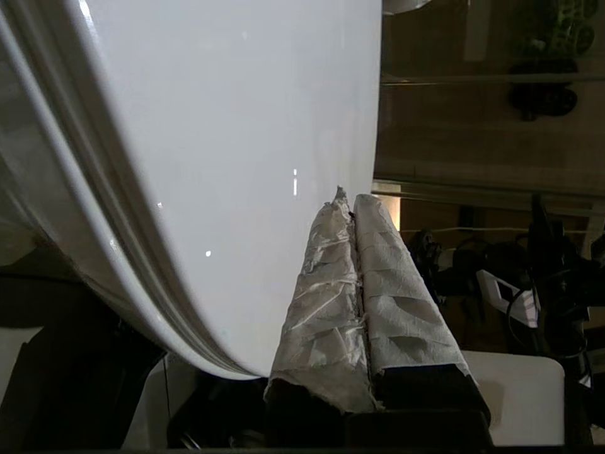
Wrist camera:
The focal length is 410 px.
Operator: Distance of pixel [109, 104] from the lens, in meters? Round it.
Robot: 0.19 meters
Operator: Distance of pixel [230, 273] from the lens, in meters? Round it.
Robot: 0.28 meters
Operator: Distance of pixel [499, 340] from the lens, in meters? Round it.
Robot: 0.65 meters
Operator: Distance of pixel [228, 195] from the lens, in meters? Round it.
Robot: 0.27 meters
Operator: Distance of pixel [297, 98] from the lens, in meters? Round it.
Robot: 0.33 meters
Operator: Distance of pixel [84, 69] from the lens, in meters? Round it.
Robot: 0.18 meters
